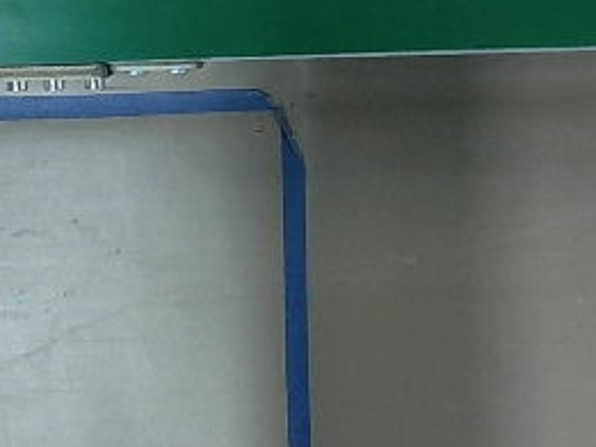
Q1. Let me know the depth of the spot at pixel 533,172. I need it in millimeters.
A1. Roughly 470 mm from the viewpoint.

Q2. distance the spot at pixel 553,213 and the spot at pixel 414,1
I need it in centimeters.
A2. Somewhere around 13.9 cm.

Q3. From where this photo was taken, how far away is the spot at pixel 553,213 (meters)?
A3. Looks like 0.475 m.

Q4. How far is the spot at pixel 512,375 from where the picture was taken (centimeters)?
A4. 48.8 cm.

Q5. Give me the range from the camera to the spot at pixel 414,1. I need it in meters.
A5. It's 0.381 m away.

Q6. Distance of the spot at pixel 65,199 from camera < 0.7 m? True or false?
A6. true

